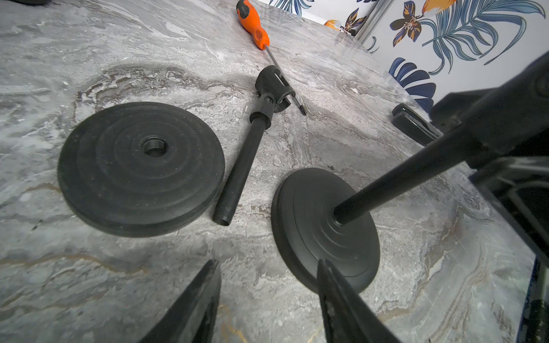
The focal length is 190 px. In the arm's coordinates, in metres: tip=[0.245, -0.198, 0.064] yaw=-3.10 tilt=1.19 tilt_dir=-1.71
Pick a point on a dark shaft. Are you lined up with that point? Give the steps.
Dark shaft: at (456, 145)
Going straight down, the gripper lands at: (238, 288)
Error right in the picture ~ 0.068 m
Error up in the picture ~ 0.044 m
Picture right, in the arm's axes = (cos(yaw), sin(yaw)) = (cos(-3.10), sin(-3.10)) = (-0.999, -0.042)
Picture up, in the arm's axes = (-sin(yaw), cos(yaw)) = (0.042, -0.999)
Move = error right * picture right + error up * picture up = 0.068 * (-0.999, -0.042) + 0.044 * (0.042, -0.999) = (-0.066, -0.047) m
Target = tip + move = (0.245, -0.198) + (-0.066, -0.047) = (0.179, -0.245) m
Length of the move = sqrt((-0.066)**2 + (-0.047)**2) = 0.081 m
Lined up (within 0.02 m)? 0.081 >= 0.02, so no
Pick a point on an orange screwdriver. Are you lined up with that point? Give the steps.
Orange screwdriver: at (248, 16)
Going straight down, the gripper lands at: (238, 288)
Error right in the picture ~ -0.033 m (as if seen from straight overhead; perspective puts the point's pixel right of the landing spot)
Error up in the picture ~ 0.379 m
Picture right, in the arm's axes = (cos(yaw), sin(yaw)) = (cos(-3.10), sin(-3.10)) = (-0.999, -0.042)
Picture up, in the arm's axes = (-sin(yaw), cos(yaw)) = (0.042, -0.999)
Move = error right * picture right + error up * picture up = -0.033 * (-0.999, -0.042) + 0.379 * (0.042, -0.999) = (0.049, -0.377) m
Target = tip + move = (0.245, -0.198) + (0.049, -0.377) = (0.294, -0.575) m
Length of the move = sqrt(0.049**2 + (-0.377)**2) = 0.380 m
Lined up (within 0.02 m)? 0.380 >= 0.02, so no
